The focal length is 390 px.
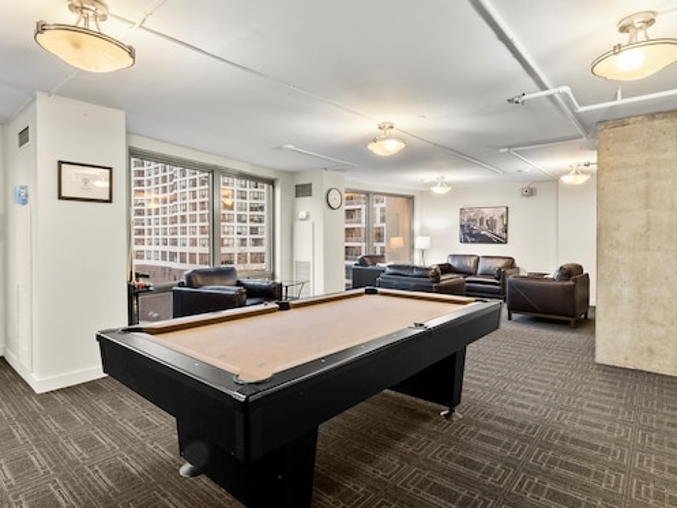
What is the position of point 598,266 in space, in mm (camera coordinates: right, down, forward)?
(2703, 125, 3943)

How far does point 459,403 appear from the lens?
301 cm

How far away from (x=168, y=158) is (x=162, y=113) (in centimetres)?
148

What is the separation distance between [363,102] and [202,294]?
2.77 metres

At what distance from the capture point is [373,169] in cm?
709

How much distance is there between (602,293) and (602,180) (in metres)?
1.16

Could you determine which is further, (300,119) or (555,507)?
(300,119)

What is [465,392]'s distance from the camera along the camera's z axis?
10.8ft

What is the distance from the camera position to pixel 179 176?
563 cm

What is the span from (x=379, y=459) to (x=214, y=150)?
15.2 feet

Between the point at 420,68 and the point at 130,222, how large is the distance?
3.89m

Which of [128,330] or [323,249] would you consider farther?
[323,249]

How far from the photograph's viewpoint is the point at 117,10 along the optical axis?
2.13 metres

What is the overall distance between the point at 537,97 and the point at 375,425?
9.73ft

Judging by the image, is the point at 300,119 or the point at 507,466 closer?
the point at 507,466

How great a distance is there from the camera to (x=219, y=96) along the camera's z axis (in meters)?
3.40

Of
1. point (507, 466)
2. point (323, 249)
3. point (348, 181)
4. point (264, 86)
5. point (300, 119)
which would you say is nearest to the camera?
point (507, 466)

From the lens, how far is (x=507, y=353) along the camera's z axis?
14.4 feet

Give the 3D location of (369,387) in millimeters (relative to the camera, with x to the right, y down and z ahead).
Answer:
(137, 573, 1687)

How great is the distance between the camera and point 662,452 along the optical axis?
2327mm

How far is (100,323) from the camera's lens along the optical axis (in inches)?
148

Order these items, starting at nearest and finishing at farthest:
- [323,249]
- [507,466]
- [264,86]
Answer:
[507,466] < [264,86] < [323,249]

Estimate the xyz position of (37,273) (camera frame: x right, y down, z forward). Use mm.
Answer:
(-2554, 158, 3415)
